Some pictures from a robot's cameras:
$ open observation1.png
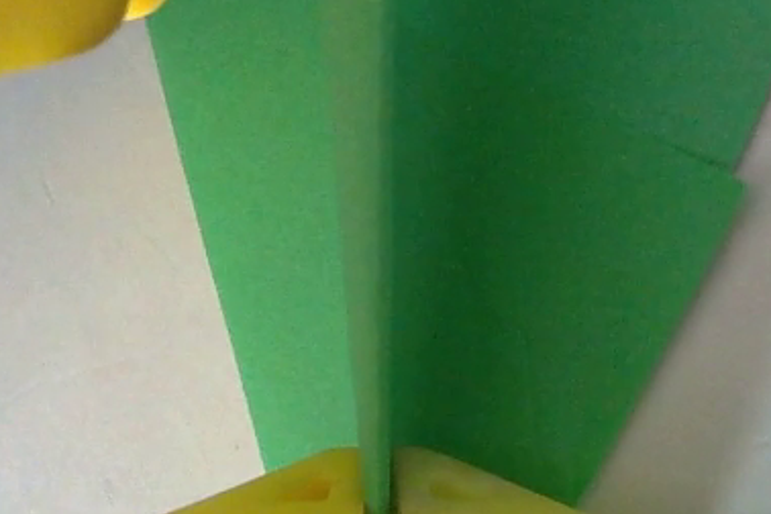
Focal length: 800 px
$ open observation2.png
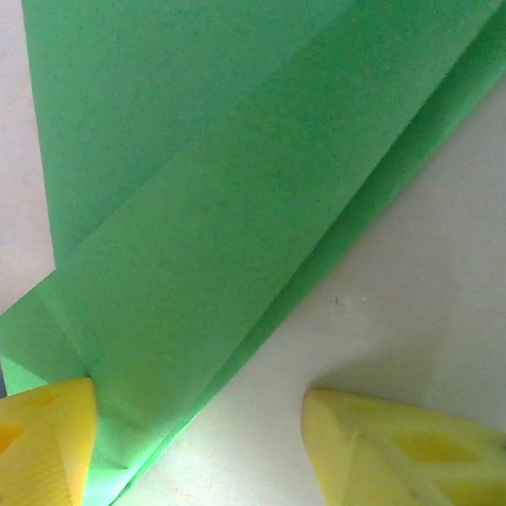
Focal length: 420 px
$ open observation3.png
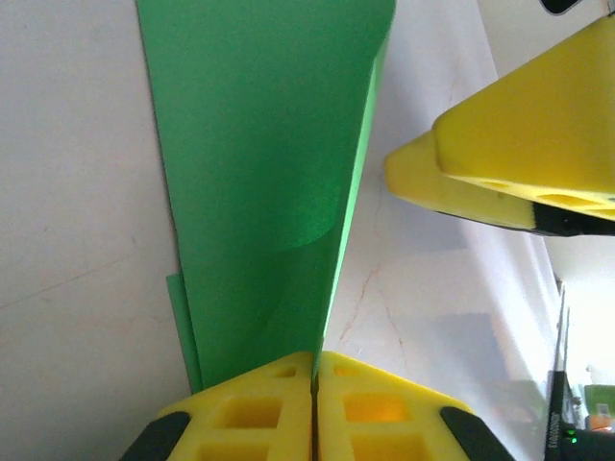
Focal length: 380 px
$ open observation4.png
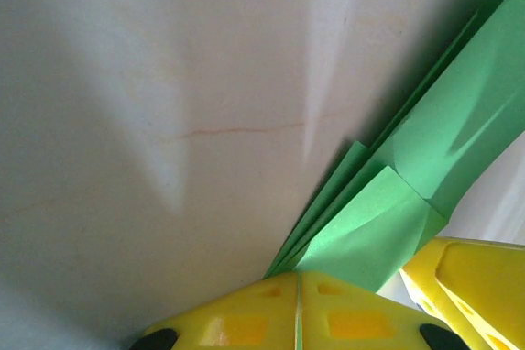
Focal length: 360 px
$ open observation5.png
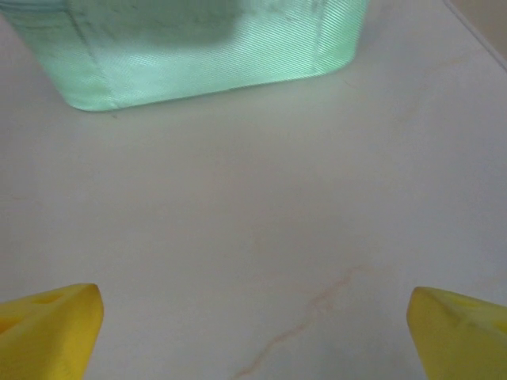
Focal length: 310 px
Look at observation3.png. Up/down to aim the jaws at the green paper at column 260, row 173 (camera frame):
Up
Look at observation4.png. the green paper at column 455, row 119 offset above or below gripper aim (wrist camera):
37 millimetres up
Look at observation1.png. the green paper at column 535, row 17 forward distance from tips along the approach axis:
20 millimetres
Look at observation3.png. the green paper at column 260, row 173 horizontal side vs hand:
Left
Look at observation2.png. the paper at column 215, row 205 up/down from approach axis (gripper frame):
44 millimetres up
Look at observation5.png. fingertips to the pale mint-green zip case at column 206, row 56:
180 millimetres
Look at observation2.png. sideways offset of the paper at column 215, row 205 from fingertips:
1 millimetre right
